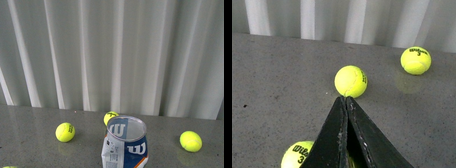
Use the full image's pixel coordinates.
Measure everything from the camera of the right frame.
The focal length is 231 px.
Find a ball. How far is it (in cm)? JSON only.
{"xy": [350, 80], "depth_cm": 45.2}
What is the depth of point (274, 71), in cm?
54.4
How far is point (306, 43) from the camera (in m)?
0.659
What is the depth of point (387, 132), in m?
0.419
